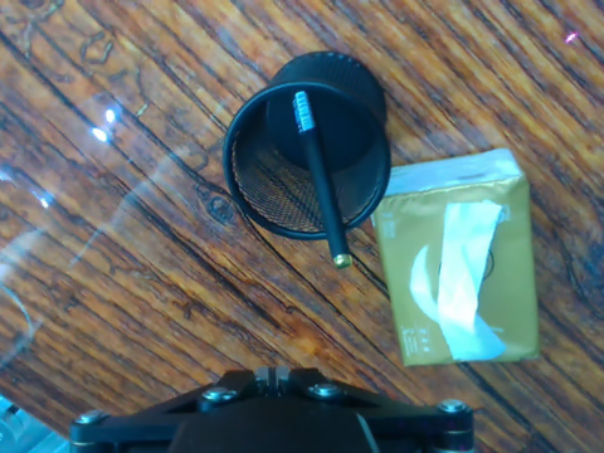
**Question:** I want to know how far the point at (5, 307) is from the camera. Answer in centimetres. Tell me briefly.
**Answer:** From where the picture was taken, the point at (5, 307) is about 50.6 cm away.

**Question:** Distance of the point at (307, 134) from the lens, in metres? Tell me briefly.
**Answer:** From the lens, the point at (307, 134) is about 0.334 m away.

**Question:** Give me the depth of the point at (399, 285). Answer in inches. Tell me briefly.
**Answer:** Along the camera's viewing axis, the point at (399, 285) is 14.8 in out.

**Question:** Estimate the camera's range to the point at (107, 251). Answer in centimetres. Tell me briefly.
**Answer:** The camera is separated from the point at (107, 251) by 46.2 cm.

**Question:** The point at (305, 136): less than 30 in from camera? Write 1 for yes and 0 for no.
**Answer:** 1

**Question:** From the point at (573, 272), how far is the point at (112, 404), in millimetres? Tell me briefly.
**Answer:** The distance of the point at (573, 272) from the point at (112, 404) is about 422 mm.

